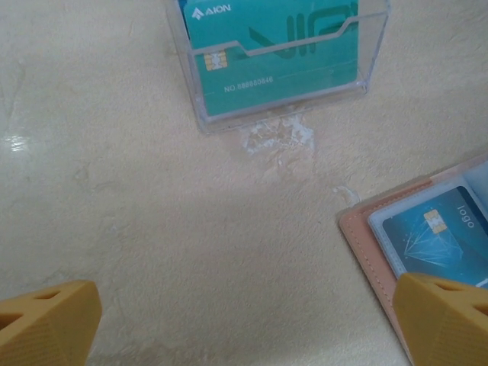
(1) Sorting by position in the frame with the lowest in the image listed first, which of the teal credit card at [238, 80] or the thin credit card at [432, 232] comes first?
a) the teal credit card
b) the thin credit card
Solution: b)
(2) Were the photo printed and hung upside down on a wall, which of the thin credit card at [432, 232] or the teal credit card at [238, 80] would be seen nearer the floor?
a) the teal credit card
b) the thin credit card
Solution: a)
(3) After exchanging the two side halves of this picture, would the left half contain the thin credit card at [432, 232]?
a) yes
b) no
Solution: a)
(4) In a horizontally flipped copy of this photo, which side would the teal credit card at [238, 80] be on compared with the thin credit card at [432, 232], left or right?
a) right
b) left
Solution: a)
